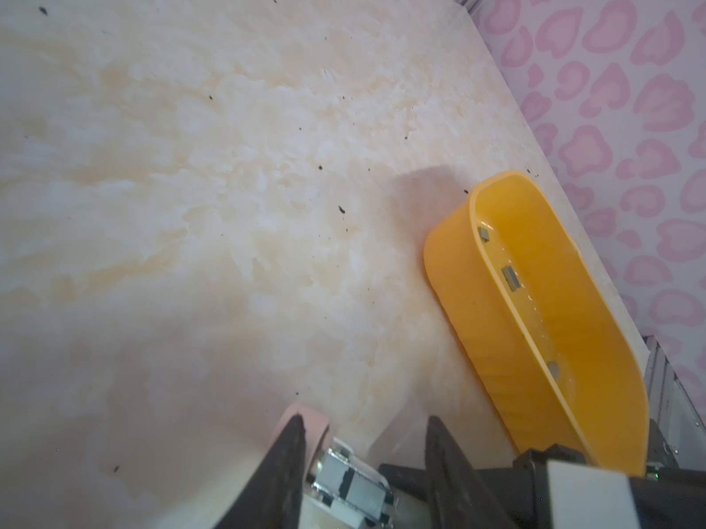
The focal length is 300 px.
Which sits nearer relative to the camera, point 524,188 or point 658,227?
point 524,188

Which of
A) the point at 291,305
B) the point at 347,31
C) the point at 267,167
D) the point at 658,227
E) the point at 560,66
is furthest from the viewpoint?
the point at 560,66

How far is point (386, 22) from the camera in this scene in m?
0.385

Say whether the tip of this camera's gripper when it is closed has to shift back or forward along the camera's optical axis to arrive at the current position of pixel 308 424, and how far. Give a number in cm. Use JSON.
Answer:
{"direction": "forward", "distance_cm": 7.0}

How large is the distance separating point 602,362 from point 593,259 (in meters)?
0.291

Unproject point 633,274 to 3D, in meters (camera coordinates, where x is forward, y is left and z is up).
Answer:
(0.547, -0.540, -0.018)

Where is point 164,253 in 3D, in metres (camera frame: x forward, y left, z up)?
(0.161, 0.099, 0.006)

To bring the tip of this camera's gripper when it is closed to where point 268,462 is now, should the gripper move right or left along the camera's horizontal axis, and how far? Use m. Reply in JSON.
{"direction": "left", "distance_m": 0.024}

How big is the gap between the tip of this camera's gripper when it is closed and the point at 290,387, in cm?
8.6

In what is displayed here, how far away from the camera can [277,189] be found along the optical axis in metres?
0.210

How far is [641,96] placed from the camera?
0.480m

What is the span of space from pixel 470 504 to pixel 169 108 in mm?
233

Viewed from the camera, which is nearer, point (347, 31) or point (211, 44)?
point (211, 44)

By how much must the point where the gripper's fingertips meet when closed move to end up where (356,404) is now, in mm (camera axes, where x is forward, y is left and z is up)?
(93, 0, -32)

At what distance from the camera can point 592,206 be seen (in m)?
0.566

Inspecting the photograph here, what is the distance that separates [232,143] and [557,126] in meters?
0.639

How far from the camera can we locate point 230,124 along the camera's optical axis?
0.208 m

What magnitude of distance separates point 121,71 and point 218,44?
74mm

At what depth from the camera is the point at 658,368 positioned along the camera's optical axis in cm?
50.0

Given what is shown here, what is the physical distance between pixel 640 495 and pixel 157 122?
0.263 m

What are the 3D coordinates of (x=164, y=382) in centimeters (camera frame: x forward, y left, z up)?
(14.3, 8.8, -5.2)

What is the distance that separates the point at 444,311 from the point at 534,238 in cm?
14.1

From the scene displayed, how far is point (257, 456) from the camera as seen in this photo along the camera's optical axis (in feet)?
0.497

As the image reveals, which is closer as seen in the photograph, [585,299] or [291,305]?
[291,305]

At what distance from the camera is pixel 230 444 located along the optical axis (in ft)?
0.484

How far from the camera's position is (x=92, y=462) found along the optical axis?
0.122m

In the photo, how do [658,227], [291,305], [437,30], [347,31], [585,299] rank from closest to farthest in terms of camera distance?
[291,305], [585,299], [347,31], [437,30], [658,227]
